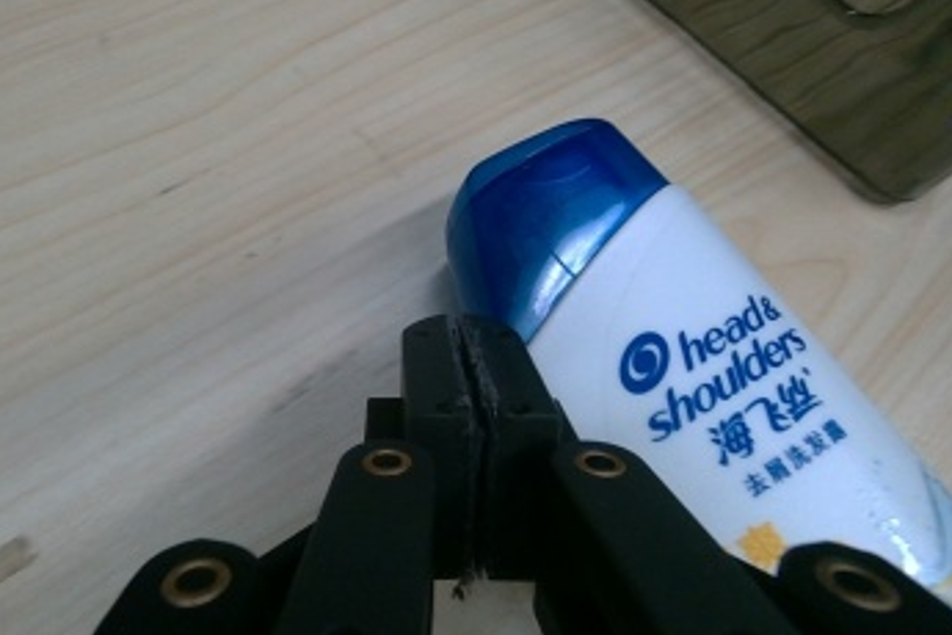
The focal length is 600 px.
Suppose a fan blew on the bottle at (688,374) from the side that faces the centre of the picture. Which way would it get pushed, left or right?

right

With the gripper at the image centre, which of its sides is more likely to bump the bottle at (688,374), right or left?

right

